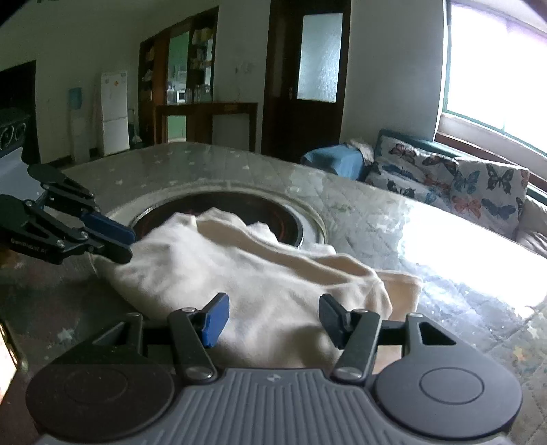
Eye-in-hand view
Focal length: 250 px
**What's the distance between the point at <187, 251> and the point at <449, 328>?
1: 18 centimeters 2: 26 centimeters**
2: 26 centimeters

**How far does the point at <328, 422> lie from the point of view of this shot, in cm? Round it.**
4 centimeters

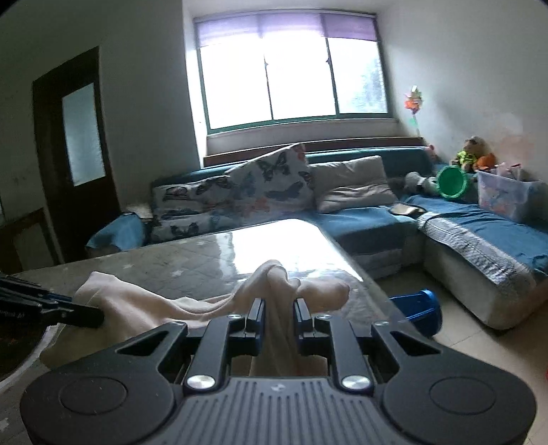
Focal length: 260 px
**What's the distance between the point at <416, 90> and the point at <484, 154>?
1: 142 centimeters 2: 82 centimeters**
2: 82 centimeters

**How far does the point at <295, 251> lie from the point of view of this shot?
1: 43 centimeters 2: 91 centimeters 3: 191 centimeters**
1: 43 centimeters

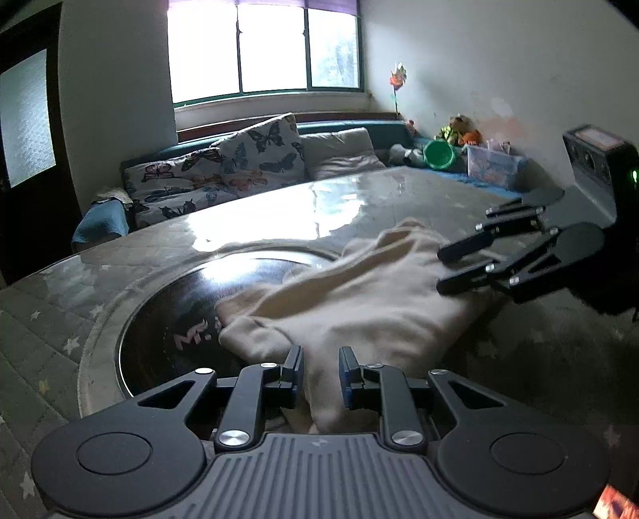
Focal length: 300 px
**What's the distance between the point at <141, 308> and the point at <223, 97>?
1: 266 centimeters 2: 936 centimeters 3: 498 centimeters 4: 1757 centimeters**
1: 266 centimeters

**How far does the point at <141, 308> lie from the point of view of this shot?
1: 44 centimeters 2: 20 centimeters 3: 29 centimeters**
3: 29 centimeters

